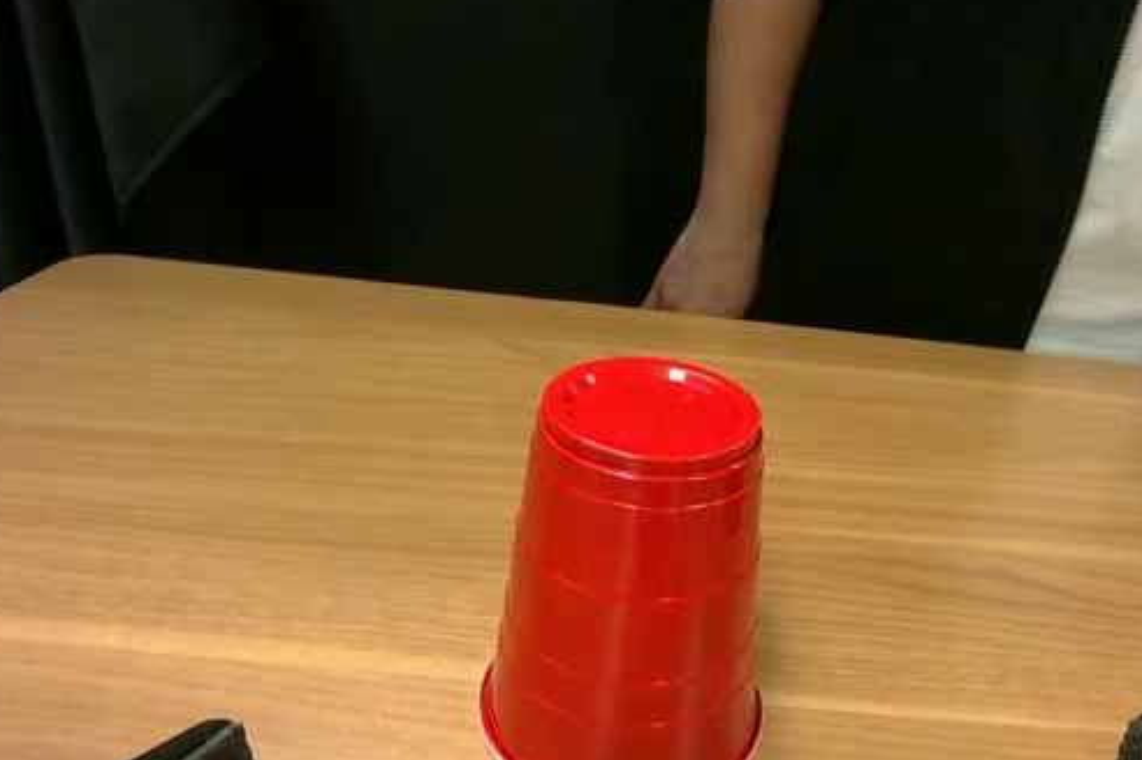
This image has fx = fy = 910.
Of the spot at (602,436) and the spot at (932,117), the spot at (602,436) is lower.
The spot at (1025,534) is 0 centimetres above the table.
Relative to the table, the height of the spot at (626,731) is 3 centimetres.
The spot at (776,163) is 9 centimetres above the table.
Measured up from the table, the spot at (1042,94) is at 16 centimetres.
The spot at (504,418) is 0 centimetres above the table.
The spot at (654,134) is 9 centimetres above the table.
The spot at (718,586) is 7 centimetres above the table.
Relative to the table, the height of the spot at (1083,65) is 18 centimetres.
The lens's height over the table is 23 centimetres.
